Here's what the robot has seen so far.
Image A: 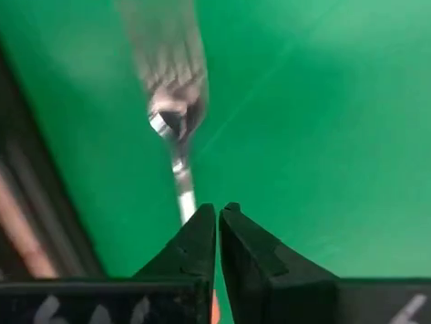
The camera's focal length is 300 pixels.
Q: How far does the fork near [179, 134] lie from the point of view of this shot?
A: approximately 16.9 centimetres
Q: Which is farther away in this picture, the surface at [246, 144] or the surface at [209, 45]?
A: the surface at [246, 144]
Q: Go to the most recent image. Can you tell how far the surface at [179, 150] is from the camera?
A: approximately 17.4 centimetres
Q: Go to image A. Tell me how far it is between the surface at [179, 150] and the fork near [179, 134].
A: approximately 1.0 centimetres
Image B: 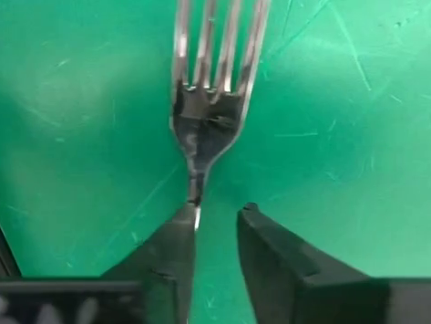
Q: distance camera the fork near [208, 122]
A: approximately 11.4 centimetres
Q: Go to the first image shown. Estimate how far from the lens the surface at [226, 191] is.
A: approximately 18.9 centimetres
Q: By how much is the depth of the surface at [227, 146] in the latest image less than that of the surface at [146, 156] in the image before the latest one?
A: 5.9 centimetres
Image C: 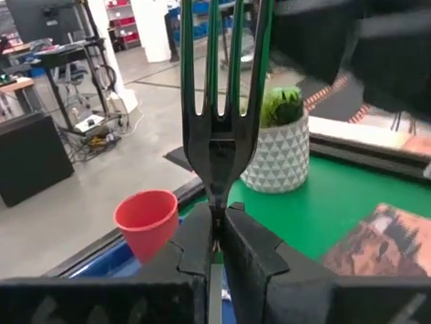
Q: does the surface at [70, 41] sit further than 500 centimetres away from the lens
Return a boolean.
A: false
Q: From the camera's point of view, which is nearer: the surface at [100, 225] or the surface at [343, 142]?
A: the surface at [343, 142]
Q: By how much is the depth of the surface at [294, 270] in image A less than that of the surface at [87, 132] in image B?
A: 6.3 centimetres
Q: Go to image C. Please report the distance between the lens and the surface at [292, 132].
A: approximately 51.7 centimetres
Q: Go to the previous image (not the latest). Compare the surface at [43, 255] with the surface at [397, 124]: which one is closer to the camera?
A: the surface at [397, 124]
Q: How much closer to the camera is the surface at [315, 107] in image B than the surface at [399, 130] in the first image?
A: 4.8 centimetres
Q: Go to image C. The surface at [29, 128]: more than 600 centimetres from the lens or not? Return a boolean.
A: false
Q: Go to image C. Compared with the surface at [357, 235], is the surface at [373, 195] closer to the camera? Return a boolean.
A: false
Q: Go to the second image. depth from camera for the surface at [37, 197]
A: approximately 13.9 centimetres
